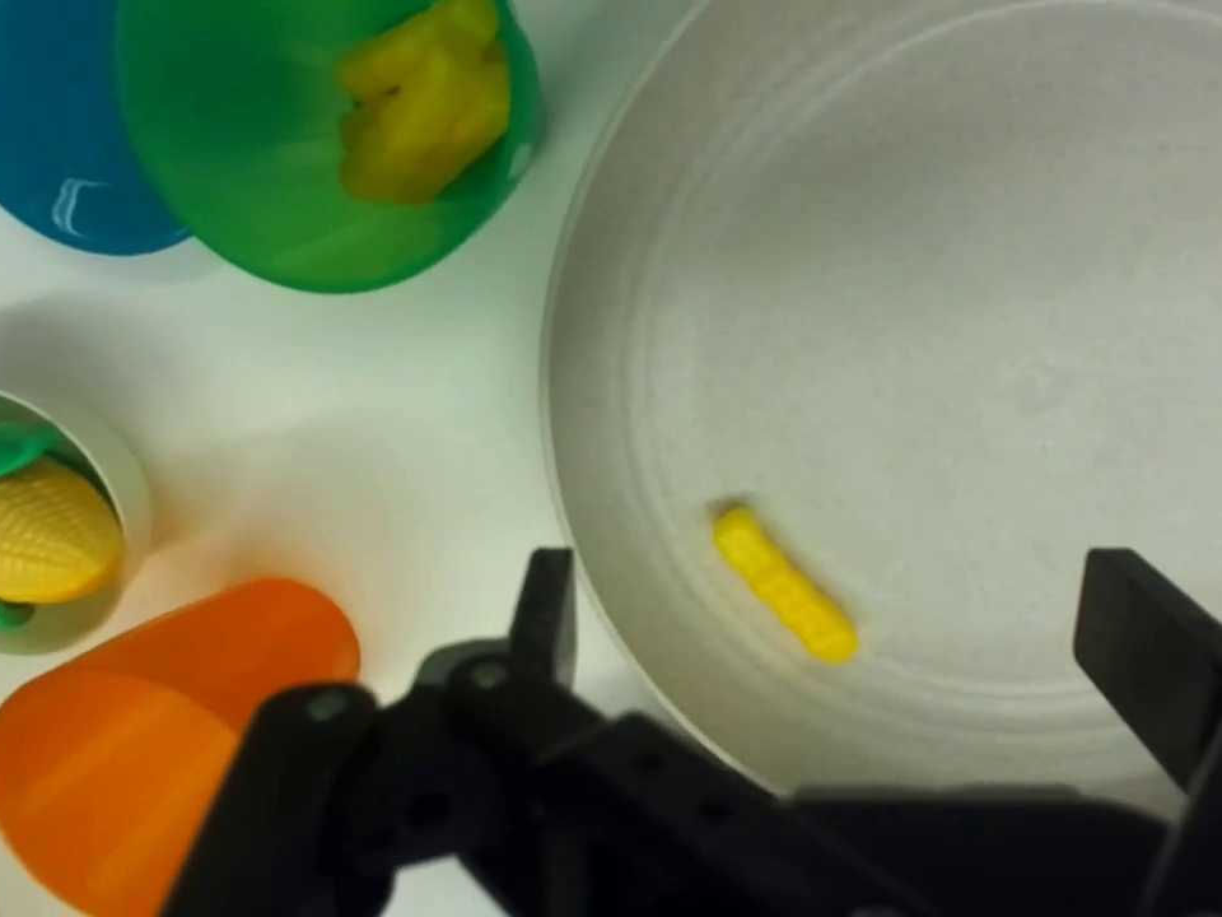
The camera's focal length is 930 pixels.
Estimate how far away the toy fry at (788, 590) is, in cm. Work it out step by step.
True size ≈ 5.4 cm
Edge pixels: (720, 516), (850, 658)
Size in the image = sqrt((850 - 720)^2 + (658 - 516)^2) = 193 px
Distance = focal length * true size / size in the image = 930 * 5.4 / 193 = 26.0 cm
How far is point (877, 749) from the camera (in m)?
0.27
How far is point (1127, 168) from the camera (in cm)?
22.5
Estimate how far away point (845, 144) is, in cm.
22.9
